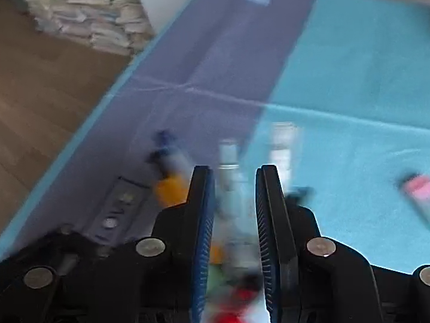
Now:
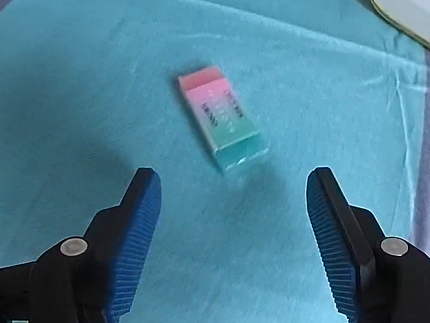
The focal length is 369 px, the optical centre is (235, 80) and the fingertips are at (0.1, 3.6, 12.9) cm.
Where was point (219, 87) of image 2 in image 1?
out of view
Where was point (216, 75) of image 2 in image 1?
[426, 179]
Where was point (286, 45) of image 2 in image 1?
out of view
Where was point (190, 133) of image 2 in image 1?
[415, 215]
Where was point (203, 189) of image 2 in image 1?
[429, 245]
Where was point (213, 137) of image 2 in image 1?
out of view
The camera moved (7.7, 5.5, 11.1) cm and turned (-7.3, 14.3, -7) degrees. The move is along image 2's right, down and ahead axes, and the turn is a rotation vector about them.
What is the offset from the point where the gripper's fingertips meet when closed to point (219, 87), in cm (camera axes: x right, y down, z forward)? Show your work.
Same point in image 1: out of view, so can't triangulate
Depth ≈ 15.9 cm
Right of the camera = (x − centre x) × depth / focal length = (219 − 235) × 15.9 / 369 = -0.7 cm
Down from the camera = (y − centre y) × depth / focal length = (87 − 80) × 15.9 / 369 = 0.3 cm
From the fingertips = (right, down, depth) − fingertips = (-0.7, 0.3, 15.9) − (0.1, 3.6, 12.9) = (-0.8, -3.3, 3.0) cm
If I closed now, would that point be between the fingertips? no
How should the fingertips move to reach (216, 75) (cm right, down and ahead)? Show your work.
Same point in image 1: (426, 179)
Lens distortion: too large to triangulate
Depth ≈ 16.4 cm
Right of the camera = (x − centre x) × depth / focal length = (216 − 235) × 16.4 / 369 = -0.8 cm
Down from the camera = (y − centre y) × depth / focal length = (75 − 80) × 16.4 / 369 = -0.2 cm
From the fingertips = (right, down, depth) − fingertips = (-0.8, -0.2, 16.4) − (0.1, 3.6, 12.9) = (-0.9, -3.8, 3.5) cm
If I closed now, would that point be between the fingertips? no
